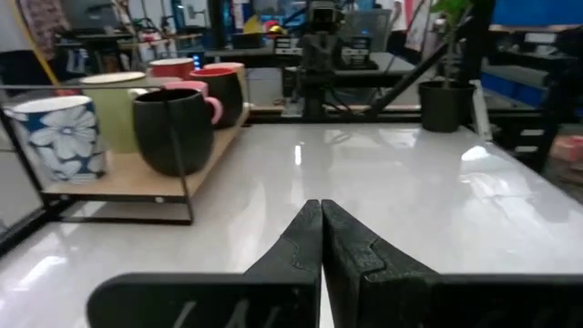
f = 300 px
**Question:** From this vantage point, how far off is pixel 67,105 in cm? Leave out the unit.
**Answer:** 37.3

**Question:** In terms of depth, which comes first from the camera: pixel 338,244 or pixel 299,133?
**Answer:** pixel 338,244

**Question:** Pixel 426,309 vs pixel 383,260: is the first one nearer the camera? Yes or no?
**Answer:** yes

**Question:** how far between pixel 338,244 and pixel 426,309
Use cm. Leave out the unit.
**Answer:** 3.9

